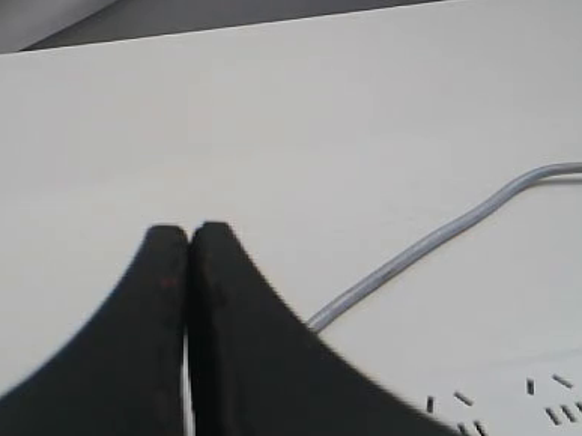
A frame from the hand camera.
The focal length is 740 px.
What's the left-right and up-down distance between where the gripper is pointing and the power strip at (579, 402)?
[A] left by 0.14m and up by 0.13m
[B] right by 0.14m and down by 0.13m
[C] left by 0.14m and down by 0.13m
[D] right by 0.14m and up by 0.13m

[B] right by 0.14m and down by 0.13m

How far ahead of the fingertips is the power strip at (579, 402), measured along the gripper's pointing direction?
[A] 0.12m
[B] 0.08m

[A] 0.12m

